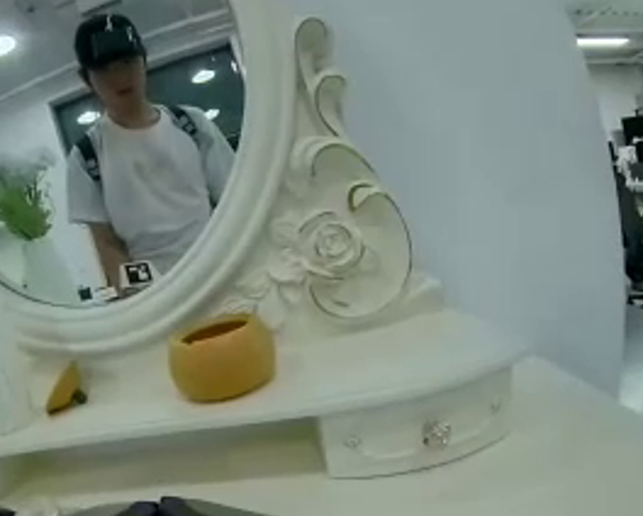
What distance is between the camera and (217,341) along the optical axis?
0.288 m

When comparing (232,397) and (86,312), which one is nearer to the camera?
(232,397)

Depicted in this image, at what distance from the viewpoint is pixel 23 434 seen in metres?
0.249

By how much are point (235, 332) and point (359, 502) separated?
0.174 metres

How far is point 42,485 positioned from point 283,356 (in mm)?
325

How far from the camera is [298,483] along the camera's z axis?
300 mm

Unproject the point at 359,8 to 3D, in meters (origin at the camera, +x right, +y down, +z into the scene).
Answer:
(0.059, -0.273, 0.400)

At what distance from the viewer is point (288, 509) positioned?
0.267m

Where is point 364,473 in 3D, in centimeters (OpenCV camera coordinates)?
(4.7, 17.9, 29.6)

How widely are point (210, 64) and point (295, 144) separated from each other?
0.471 ft

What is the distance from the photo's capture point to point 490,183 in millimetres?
444

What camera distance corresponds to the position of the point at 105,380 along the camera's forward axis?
1.127 feet

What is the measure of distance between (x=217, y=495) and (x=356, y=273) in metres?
0.257

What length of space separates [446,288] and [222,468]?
1.006 feet

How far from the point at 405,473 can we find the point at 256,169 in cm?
30.7

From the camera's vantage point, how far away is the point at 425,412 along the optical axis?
0.956ft

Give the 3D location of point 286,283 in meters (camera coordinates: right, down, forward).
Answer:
(-0.035, 0.026, 0.387)

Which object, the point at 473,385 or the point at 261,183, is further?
the point at 261,183

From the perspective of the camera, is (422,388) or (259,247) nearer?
(422,388)

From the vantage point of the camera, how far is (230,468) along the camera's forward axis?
0.324 m

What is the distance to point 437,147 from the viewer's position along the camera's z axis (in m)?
0.425
